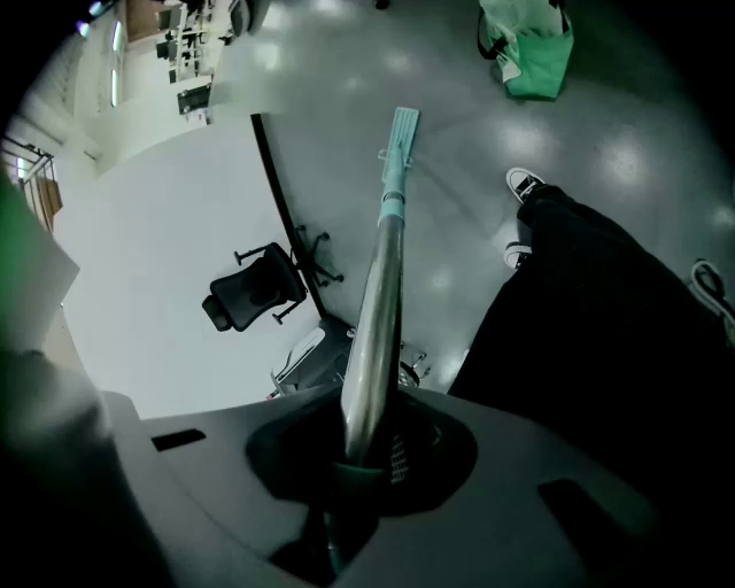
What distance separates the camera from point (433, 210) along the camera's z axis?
68.1 centimetres

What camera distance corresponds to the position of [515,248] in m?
0.530

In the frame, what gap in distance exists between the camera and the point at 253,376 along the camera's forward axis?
5.032 feet

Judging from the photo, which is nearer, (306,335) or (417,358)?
(417,358)

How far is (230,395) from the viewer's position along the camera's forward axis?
4.434ft

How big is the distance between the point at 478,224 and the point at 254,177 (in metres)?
1.635

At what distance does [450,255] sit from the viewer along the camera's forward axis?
29.29 inches

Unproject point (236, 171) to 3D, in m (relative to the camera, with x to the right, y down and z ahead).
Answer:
(-1.044, -0.964, 0.988)

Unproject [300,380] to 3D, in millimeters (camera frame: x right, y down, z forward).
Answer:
(-649, 821, 1476)

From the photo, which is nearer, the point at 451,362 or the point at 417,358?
the point at 451,362

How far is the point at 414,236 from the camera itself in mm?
813

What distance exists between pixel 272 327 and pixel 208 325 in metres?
0.613

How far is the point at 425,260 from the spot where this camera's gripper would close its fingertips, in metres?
0.830

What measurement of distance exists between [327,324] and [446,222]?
1.629 meters

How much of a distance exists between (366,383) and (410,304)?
1.045 metres

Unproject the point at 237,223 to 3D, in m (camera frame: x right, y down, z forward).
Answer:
(-1.069, -0.575, 1.146)

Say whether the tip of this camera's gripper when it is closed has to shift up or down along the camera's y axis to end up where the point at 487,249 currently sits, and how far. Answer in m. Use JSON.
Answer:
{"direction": "up", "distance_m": 0.236}

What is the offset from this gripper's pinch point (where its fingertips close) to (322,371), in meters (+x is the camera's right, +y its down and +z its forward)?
(-0.440, 0.688, 1.436)

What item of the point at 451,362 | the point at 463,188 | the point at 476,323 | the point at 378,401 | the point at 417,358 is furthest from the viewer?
the point at 417,358

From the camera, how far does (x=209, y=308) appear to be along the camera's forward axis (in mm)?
1068

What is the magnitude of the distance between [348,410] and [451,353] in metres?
1.202

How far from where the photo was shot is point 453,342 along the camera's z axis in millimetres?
1024

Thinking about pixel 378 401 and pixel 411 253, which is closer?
pixel 378 401

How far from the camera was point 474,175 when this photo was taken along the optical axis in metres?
0.493

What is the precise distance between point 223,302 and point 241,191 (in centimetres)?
91.2

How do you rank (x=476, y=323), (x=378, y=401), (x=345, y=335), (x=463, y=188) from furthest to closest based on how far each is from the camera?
(x=345, y=335) > (x=476, y=323) > (x=463, y=188) > (x=378, y=401)

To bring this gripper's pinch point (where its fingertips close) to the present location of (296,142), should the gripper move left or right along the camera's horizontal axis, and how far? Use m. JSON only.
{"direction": "left", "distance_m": 0.494}
